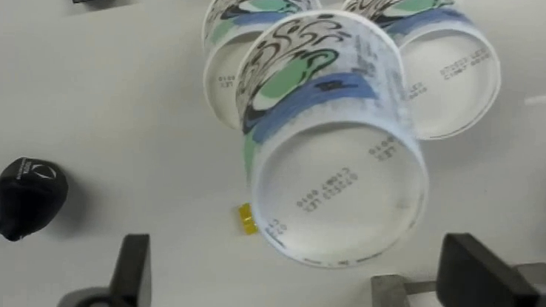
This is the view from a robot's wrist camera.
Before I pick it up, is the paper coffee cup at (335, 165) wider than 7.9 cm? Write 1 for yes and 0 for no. 0
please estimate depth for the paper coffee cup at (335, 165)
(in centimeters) about 18.8 cm
